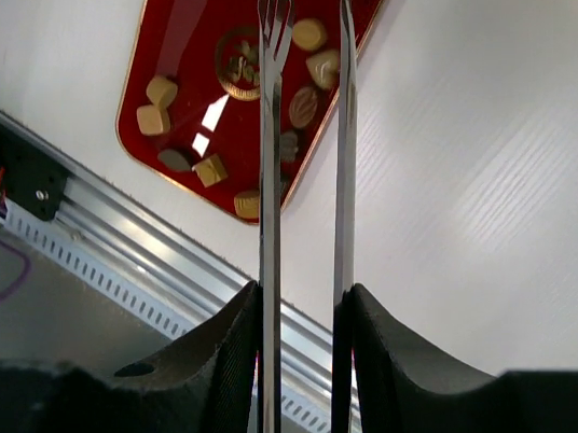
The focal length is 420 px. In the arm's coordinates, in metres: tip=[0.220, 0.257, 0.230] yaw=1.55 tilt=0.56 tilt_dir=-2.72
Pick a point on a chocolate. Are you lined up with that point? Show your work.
Chocolate: at (305, 102)
Going straight down, the gripper lands at: (379, 167)
Error right in the image ~ -0.057 m
Error up in the image ~ 0.050 m
Image right, in the arm's axes = (cos(yaw), sin(yaw)) = (cos(1.55), sin(1.55)) = (0.021, 1.000)
Image up, in the arm's axes = (-sin(yaw), cos(yaw)) = (-1.000, 0.021)
Move = error right * image right + error up * image up = -0.057 * (0.021, 1.000) + 0.050 * (-1.000, 0.021) = (-0.051, -0.056) m
Goal = tip + move = (0.220, 0.257) + (-0.051, -0.056) = (0.169, 0.201) m
Length of the move = sqrt((-0.051)**2 + (-0.056)**2) = 0.076 m
Lined up (within 0.02 m)? 0.076 >= 0.02, so no
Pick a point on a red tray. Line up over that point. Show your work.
Red tray: at (195, 19)
Going straight down, the gripper lands at: (379, 167)
Error right in the image ~ -0.151 m
Error up in the image ~ 0.111 m
Image right, in the arm's axes = (cos(yaw), sin(yaw)) = (cos(1.55), sin(1.55)) = (0.021, 1.000)
Image up, in the arm's axes = (-sin(yaw), cos(yaw)) = (-1.000, 0.021)
Move = error right * image right + error up * image up = -0.151 * (0.021, 1.000) + 0.111 * (-1.000, 0.021) = (-0.114, -0.149) m
Goal = tip + move = (0.220, 0.257) + (-0.114, -0.149) = (0.106, 0.108) m
Length of the move = sqrt((-0.114)**2 + (-0.149)**2) = 0.188 m
Lined up to begin with (within 0.02 m)? 0.188 >= 0.02, so no
